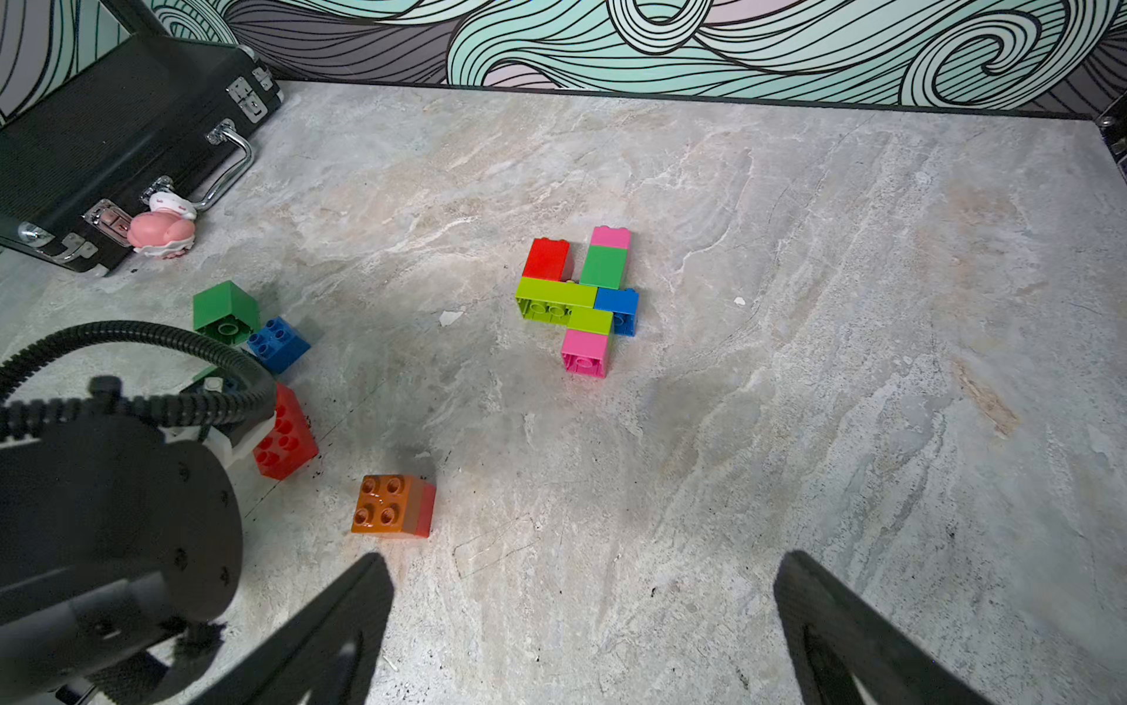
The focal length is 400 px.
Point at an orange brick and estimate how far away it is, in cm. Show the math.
Location: (390, 506)
Endpoints: (357, 502), (433, 507)
Span in pixels = √((433 − 357)² + (507 − 502)²) = 76 px
True span ≈ 4.6 cm
Depth = focal length × true span ÷ span in pixels = 400 × 4.6 ÷ 76 = 24.2 cm
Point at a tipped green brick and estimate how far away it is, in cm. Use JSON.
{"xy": [226, 311], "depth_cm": 33.8}
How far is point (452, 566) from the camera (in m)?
0.258
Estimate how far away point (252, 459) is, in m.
0.305
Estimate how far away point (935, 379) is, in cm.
29.5
